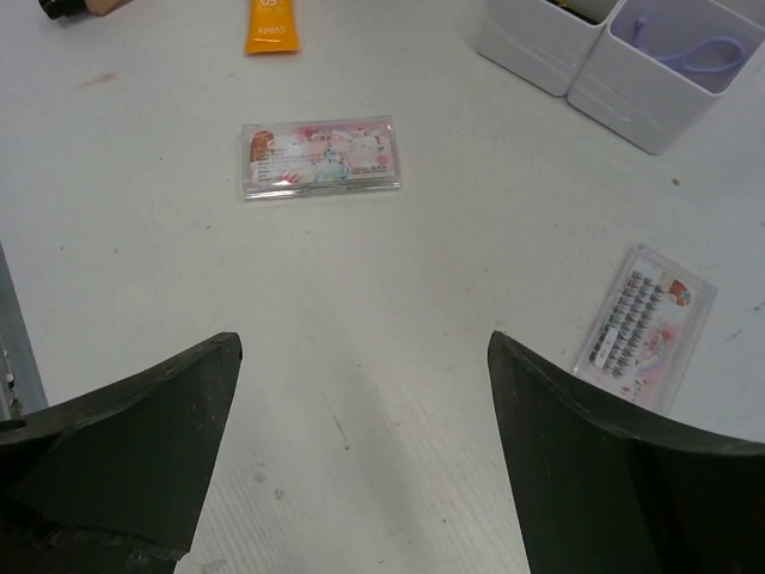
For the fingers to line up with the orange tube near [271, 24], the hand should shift 0.091 m left.
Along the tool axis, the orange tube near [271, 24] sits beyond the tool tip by 0.346 m.
